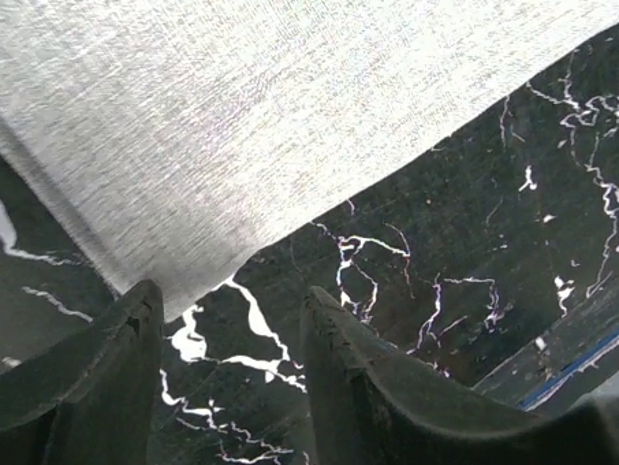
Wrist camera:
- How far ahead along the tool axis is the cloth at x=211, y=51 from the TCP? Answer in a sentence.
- Measured along the approach axis, the fingertips are short of the cloth at x=211, y=51 by 5.4 centimetres.
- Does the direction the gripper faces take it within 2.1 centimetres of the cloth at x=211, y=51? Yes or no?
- No.
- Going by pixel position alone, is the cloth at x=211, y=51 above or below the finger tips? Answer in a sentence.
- In the camera image, the cloth at x=211, y=51 is above the finger tips.
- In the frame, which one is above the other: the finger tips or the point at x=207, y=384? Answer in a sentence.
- In the frame, the finger tips are above the point at x=207, y=384.
